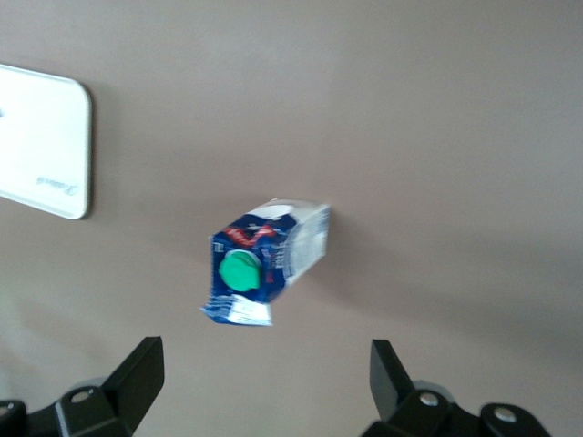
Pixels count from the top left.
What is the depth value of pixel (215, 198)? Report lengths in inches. It's about 20in away.
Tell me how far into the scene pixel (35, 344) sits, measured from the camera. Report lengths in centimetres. I'd say 71cm.
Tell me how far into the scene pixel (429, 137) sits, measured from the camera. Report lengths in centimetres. Roughly 40cm.
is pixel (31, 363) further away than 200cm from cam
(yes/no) No.
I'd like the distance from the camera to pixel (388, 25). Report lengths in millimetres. Approximately 383mm.
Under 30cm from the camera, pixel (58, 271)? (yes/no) No.
